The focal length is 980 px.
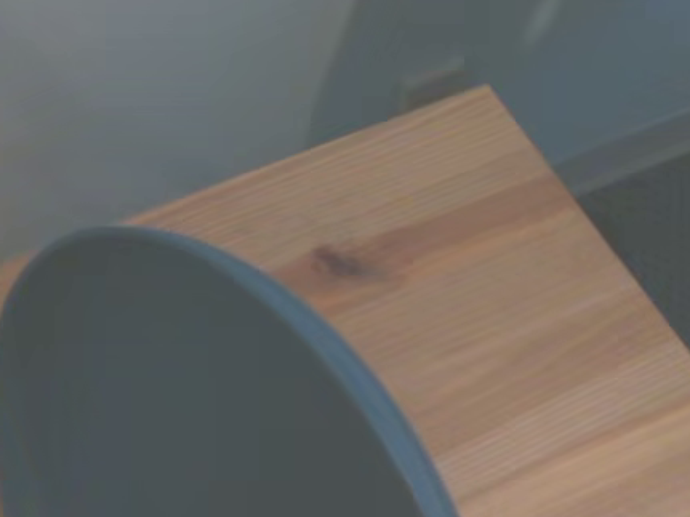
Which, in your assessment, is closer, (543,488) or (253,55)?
(543,488)

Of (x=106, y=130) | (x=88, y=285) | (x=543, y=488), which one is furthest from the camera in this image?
(x=106, y=130)

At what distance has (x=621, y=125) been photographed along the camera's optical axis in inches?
50.55

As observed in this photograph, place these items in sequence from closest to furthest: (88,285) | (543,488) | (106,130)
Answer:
(88,285)
(543,488)
(106,130)

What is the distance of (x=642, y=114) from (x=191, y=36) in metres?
0.700

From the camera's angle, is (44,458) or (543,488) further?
(543,488)

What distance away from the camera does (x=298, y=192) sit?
46.1cm

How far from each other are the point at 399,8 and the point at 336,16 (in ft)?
0.214

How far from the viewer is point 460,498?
388 millimetres

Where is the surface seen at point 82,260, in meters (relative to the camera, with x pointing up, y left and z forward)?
(0.000, 0.074, 0.276)

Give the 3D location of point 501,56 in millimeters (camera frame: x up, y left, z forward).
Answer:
(210, -162, 1029)

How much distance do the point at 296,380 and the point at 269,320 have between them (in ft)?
0.056

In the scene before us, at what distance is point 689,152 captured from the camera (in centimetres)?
141.5

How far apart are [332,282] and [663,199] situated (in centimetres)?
104.3

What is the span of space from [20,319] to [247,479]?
0.290 feet

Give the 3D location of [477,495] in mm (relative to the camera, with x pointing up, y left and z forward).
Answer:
(-93, -52, 389)

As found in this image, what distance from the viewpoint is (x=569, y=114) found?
3.918ft

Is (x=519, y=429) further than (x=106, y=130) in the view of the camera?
No

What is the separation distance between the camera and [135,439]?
31.4 centimetres

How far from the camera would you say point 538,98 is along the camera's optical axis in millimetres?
1130

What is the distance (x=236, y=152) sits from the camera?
3.117ft

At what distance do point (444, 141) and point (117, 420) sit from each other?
0.232 meters

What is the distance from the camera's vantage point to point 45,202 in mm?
885
